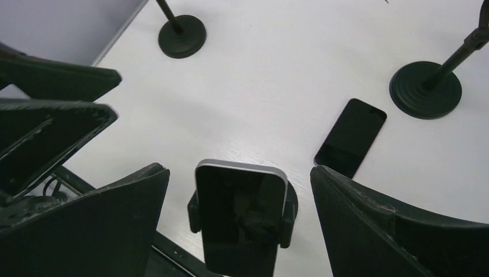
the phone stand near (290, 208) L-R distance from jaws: right: 0.04 m
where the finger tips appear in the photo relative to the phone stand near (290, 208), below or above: above
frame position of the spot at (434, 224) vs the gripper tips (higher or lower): lower
